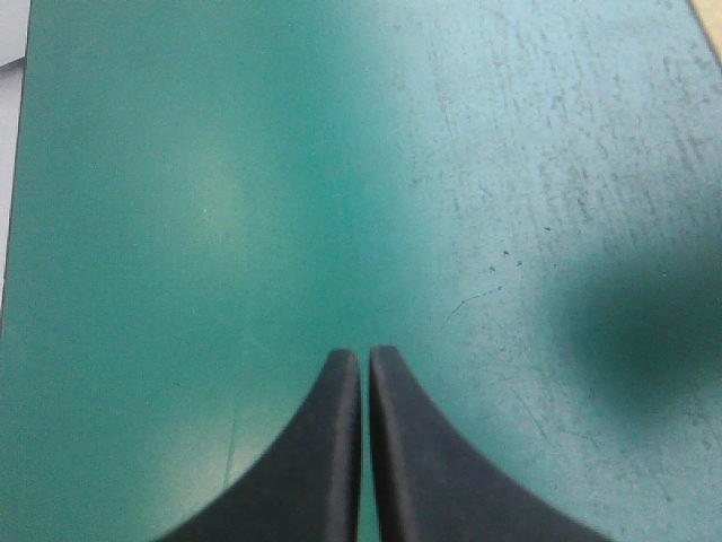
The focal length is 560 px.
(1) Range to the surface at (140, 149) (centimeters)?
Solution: 43.9
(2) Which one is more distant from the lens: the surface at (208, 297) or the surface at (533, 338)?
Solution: surface at (208, 297)
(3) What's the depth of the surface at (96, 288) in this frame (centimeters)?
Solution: 40.6
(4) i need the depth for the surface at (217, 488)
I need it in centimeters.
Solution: 34.2
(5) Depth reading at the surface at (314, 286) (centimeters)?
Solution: 37.0
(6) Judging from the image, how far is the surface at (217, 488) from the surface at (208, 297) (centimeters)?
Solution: 12.1
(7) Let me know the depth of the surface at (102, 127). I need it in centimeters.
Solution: 45.5
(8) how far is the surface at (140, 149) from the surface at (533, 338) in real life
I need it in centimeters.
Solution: 32.1
